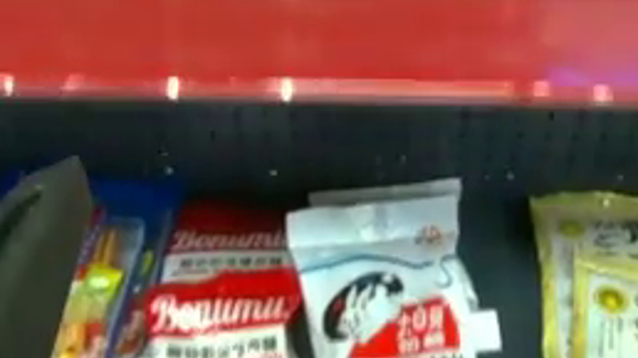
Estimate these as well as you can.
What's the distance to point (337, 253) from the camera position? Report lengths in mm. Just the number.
661
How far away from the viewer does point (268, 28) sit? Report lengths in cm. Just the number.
28.0
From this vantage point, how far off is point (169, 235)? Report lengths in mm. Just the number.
738
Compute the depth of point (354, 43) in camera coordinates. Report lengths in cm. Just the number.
28.0
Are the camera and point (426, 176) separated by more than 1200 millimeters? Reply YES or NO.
NO
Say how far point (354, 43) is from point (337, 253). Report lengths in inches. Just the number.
15.6
